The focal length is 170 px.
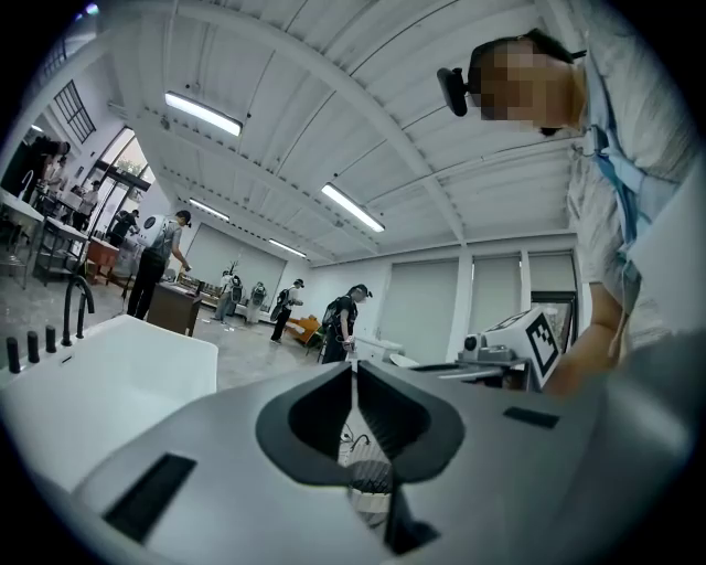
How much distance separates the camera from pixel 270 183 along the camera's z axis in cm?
231.8

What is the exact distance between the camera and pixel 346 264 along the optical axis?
4972mm

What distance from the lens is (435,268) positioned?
10.022 feet

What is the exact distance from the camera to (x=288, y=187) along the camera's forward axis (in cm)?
249.8

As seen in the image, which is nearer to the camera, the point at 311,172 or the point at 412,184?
the point at 412,184

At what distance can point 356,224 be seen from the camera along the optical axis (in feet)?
10.902

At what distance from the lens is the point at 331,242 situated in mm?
4406

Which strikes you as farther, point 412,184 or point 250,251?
point 250,251

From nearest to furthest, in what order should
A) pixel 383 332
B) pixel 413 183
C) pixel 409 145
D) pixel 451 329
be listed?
pixel 409 145 < pixel 413 183 < pixel 451 329 < pixel 383 332

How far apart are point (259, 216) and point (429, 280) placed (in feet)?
14.039

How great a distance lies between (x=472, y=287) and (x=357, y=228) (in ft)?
8.177

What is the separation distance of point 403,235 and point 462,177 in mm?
1707

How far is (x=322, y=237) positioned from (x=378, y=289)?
2022 millimetres

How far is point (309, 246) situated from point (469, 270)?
4.025m

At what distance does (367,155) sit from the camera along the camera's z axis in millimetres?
1721

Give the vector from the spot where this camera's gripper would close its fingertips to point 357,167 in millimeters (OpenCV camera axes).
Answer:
(46, -1573, 1828)

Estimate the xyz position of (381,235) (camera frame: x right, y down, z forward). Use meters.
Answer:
(0.588, -1.011, 3.492)

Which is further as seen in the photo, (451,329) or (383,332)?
(383,332)

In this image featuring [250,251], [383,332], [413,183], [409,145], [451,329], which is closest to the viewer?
[409,145]

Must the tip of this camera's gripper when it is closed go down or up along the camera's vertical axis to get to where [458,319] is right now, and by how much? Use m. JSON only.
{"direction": "down", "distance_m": 0.533}

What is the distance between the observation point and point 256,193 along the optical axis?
9.543ft

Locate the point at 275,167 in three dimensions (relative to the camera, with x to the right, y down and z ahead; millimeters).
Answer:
(-1226, -1801, 2154)

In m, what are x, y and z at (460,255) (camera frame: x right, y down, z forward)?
(1.892, -0.478, 2.644)

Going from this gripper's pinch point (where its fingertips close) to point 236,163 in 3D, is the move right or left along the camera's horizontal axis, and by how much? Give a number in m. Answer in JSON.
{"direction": "left", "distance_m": 1.809}

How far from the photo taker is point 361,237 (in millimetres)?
3583

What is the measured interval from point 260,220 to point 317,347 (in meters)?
3.619

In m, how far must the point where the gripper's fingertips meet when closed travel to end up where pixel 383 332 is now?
3.512
